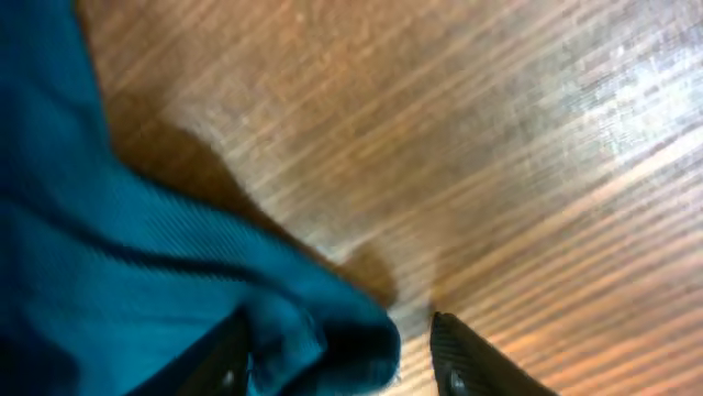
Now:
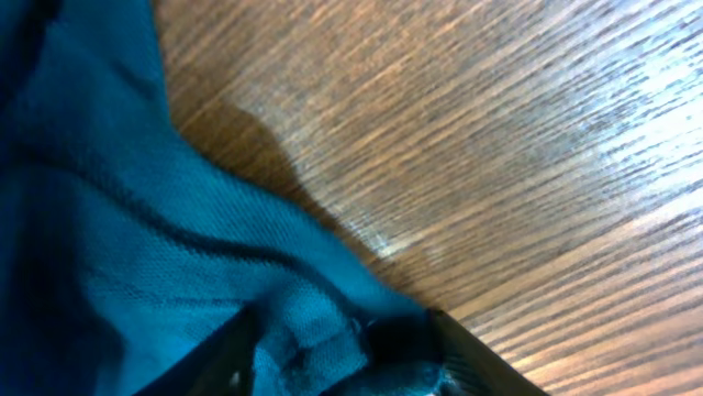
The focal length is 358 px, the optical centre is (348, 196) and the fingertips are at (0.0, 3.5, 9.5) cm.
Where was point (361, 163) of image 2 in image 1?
[297, 177]
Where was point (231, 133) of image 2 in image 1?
[170, 153]
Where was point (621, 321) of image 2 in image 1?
[578, 295]
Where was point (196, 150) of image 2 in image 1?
[136, 169]
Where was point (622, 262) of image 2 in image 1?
[570, 241]
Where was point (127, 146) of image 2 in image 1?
[62, 166]
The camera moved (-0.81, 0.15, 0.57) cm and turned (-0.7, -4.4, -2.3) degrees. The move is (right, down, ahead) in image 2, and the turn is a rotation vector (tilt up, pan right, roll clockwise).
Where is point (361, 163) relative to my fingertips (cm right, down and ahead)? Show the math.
Same point in image 1: (297, 177)
Lens distortion: small
With the camera's turn undone = (297, 177) rotated by (0.7, 4.4, 2.3) degrees = (326, 171)
Parallax in x = 326 - 361 = -35 px
Pixels from centre = 326 - 348 = -22 px
Depth = (focal length * move right - pixels from centre * move ahead) / parallax = (358 * (-0.81) - (-22) * 0.57) / (-35) = (-289.98 - (-12.54)) / (-35) = -277.44 / (-35) = 7.9 cm
Right of the camera = (x - centre x) * depth / focal length = (361 - 348) * 7.9 / 358 = 0.3 cm
Down from the camera = (y - centre y) * depth / focal length = (163 - 196) * 7.9 / 358 = -0.7 cm
Offset = (right, down, depth) - fingertips = (0.3, -0.7, 7.9) - (0.0, 3.5, 9.5) = (0.3, -4.2, -1.6) cm
Is that point where the fingertips would close? no
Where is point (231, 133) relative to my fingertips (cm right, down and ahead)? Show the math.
Same point in image 1: (170, 153)
Lens distortion: small
With the camera's turn undone = (170, 153) rotated by (0.7, 4.4, 2.3) degrees = (205, 144)
Parallax in x = 205 - 231 = -26 px
Pixels from centre = 205 - 348 = -143 px
Depth = (focal length * move right - pixels from centre * move ahead) / parallax = (358 * (-0.81) - (-143) * 0.57) / (-26) = (-289.98 - (-81.51)) / (-26) = -208.47 / (-26) = 8.0 cm
Right of the camera = (x - centre x) * depth / focal length = (231 - 348) * 8.0 / 358 = -2.6 cm
Down from the camera = (y - centre y) * depth / focal length = (133 - 196) * 8.0 / 358 = -1.4 cm
Offset = (right, down, depth) - fingertips = (-2.6, -1.4, 8.0) - (0.0, 3.5, 9.5) = (-2.6, -4.9, -1.5) cm
Is that point where the fingertips would close? no
